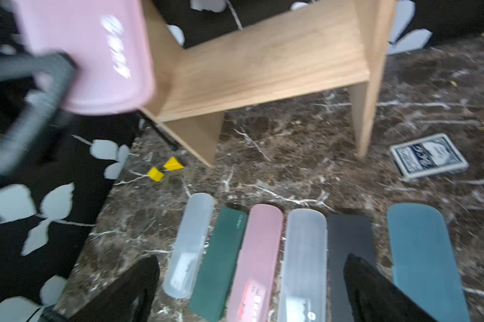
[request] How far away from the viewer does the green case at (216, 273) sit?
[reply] approx. 40.0 cm
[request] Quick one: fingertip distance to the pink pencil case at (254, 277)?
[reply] approx. 32.8 cm
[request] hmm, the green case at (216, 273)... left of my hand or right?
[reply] left
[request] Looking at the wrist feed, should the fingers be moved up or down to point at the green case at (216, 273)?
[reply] down
